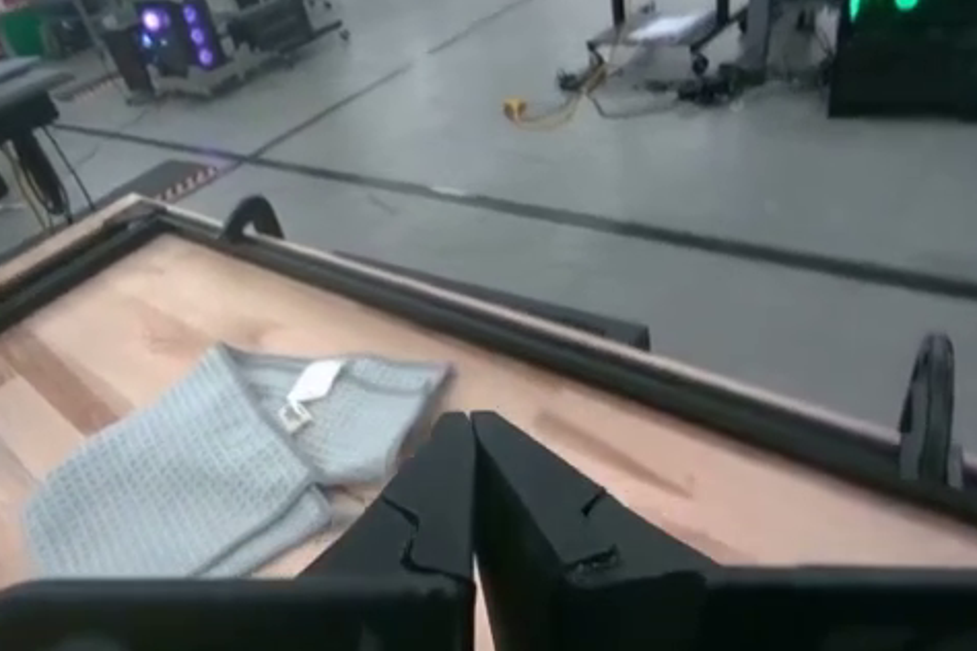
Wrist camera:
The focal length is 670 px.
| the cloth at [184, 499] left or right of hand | Left. |
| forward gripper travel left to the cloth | 26.5cm. |
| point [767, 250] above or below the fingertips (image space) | Above. |
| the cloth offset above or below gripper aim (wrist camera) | Down: 20.2cm. |
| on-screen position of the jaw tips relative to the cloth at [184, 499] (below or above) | Above. |
